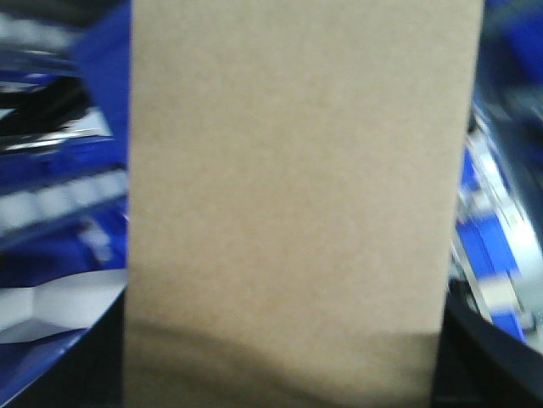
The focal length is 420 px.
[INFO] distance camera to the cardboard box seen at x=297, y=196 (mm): 84
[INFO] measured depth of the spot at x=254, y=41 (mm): 82
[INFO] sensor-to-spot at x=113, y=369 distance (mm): 86
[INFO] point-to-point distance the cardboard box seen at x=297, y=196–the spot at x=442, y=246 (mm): 30
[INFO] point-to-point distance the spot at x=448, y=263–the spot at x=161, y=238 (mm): 58
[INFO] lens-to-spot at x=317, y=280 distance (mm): 85
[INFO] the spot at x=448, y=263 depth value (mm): 81
